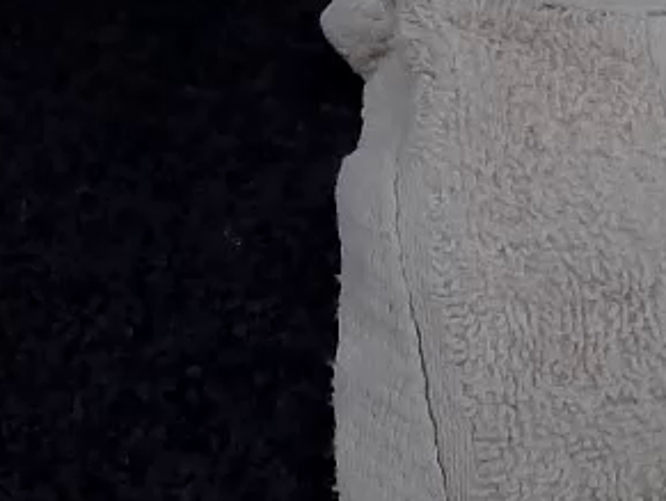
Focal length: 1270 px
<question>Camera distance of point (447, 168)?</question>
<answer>6.8 in</answer>
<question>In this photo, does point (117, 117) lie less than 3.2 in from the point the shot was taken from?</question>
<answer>No</answer>
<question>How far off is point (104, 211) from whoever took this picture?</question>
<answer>6.9 in</answer>
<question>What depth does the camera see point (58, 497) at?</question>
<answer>6.1 in</answer>
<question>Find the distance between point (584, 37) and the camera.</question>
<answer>7.4 in</answer>
